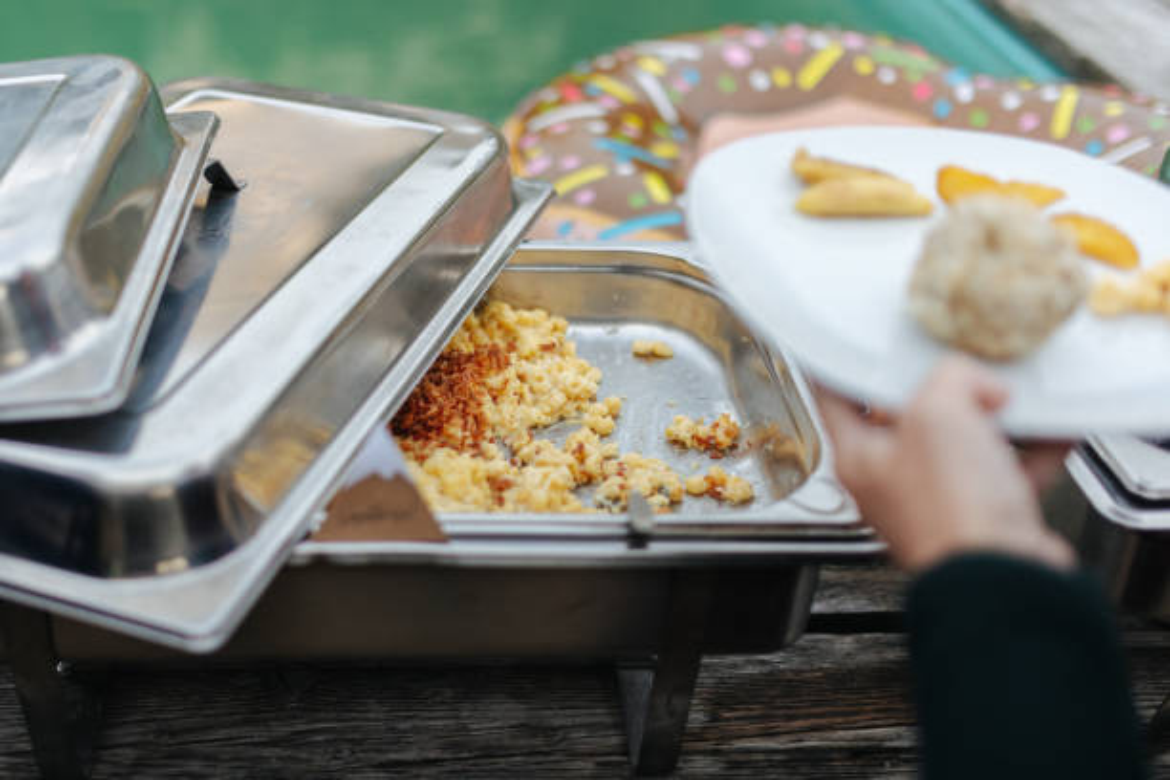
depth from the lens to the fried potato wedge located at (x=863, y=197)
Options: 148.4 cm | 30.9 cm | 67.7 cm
67.7 cm
